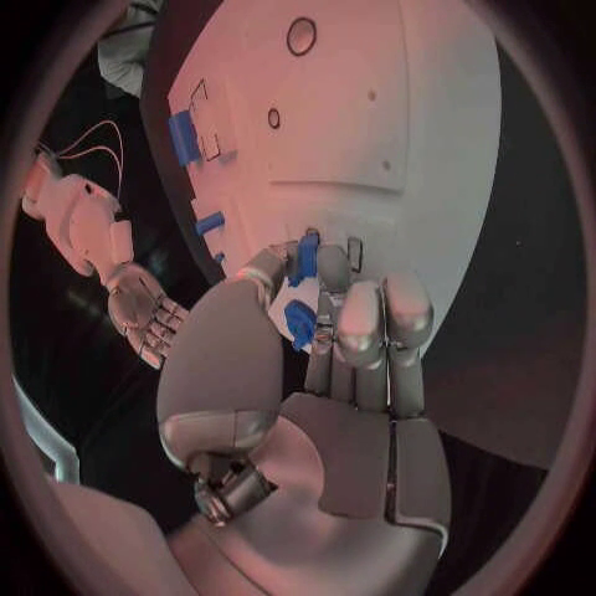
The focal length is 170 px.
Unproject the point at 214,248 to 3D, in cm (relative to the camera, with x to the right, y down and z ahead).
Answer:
(-16.7, -7.8, 30.4)

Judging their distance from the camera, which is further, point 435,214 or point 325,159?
point 325,159

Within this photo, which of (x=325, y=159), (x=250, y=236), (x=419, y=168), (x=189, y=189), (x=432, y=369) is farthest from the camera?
(x=189, y=189)

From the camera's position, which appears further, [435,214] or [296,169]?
[296,169]

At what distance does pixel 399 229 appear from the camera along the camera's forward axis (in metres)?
0.092

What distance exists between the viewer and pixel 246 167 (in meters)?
0.148

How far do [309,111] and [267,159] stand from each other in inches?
2.22

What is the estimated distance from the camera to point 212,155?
0.470 feet

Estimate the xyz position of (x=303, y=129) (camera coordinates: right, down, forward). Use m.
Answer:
(0.003, -0.091, 0.092)

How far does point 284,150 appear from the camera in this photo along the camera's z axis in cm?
11.0

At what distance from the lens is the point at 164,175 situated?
349 millimetres

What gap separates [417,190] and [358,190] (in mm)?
38

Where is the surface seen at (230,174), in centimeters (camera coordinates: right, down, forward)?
(-8.2, -11.8, 17.2)

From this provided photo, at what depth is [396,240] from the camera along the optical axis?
0.317ft

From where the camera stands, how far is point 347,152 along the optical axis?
0.278ft

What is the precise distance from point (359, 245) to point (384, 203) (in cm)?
3.0

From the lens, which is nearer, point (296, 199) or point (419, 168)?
point (419, 168)

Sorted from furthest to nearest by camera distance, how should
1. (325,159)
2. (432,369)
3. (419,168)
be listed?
(432,369), (325,159), (419,168)

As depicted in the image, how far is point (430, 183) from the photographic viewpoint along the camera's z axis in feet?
0.219

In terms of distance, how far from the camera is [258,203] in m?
0.165

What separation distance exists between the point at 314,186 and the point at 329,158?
2.5cm

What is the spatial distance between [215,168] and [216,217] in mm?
56

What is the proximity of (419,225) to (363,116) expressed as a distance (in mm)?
60
